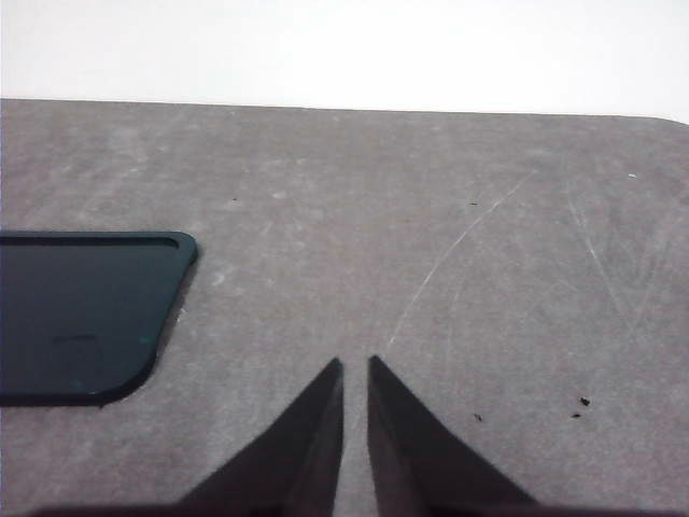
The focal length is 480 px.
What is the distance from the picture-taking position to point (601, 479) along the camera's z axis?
228 millimetres

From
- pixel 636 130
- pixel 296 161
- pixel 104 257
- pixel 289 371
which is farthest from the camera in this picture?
pixel 636 130

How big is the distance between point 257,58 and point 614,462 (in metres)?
0.608

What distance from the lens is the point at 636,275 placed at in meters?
0.372

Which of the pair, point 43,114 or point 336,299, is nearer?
point 336,299

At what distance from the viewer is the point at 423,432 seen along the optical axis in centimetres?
8.5

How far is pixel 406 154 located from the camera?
1.831 ft

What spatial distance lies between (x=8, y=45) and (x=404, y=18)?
1.700ft

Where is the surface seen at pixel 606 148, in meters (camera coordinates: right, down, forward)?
(0.313, -0.135, 0.604)

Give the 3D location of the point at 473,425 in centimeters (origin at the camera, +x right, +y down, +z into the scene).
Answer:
(6.2, 8.7, 25.0)

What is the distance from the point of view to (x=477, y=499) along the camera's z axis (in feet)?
0.221

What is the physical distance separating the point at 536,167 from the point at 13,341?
50.2cm

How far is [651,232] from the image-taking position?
429 mm

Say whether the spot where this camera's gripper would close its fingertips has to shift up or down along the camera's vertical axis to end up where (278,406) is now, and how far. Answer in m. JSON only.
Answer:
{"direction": "down", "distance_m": 0.049}

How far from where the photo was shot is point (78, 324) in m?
0.295

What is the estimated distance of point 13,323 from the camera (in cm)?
29.3

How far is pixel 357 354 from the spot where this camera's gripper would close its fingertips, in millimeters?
169

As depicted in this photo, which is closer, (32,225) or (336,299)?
(336,299)

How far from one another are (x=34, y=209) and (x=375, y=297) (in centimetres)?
30.4

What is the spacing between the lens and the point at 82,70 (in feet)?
2.137

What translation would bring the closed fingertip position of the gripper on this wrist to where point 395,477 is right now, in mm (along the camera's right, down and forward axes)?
(6, 9, -37)

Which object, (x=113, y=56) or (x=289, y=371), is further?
(x=113, y=56)

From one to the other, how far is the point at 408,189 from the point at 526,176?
138mm

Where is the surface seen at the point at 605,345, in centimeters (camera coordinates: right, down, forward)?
(15.8, 5.5, 30.6)

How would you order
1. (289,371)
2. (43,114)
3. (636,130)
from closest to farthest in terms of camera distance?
(289,371) → (43,114) → (636,130)

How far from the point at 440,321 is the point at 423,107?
45.6 cm

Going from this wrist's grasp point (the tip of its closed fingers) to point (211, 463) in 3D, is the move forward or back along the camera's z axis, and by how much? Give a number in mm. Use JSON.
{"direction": "forward", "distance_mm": 104}
